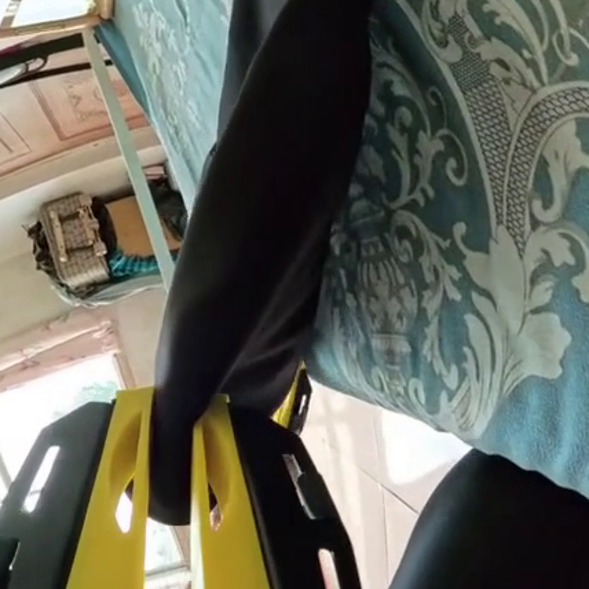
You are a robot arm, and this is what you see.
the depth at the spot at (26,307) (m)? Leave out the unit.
2.48

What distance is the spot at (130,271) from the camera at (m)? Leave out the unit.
2.24

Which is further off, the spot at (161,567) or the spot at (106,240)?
spot at (161,567)

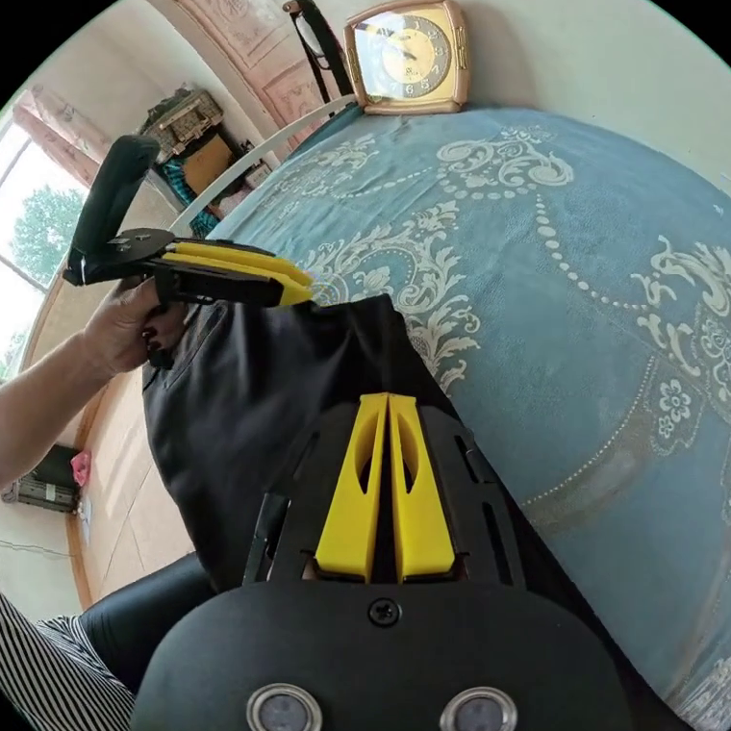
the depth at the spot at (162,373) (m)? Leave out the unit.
0.34

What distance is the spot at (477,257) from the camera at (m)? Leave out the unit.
0.27

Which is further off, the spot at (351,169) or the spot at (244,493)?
spot at (351,169)

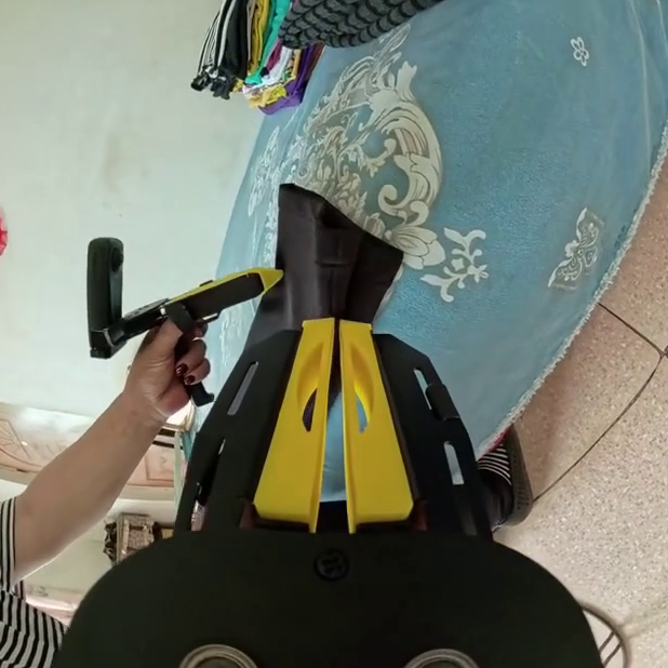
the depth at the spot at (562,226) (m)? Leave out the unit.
0.22

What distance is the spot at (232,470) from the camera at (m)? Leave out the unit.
0.07

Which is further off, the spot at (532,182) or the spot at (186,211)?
spot at (186,211)

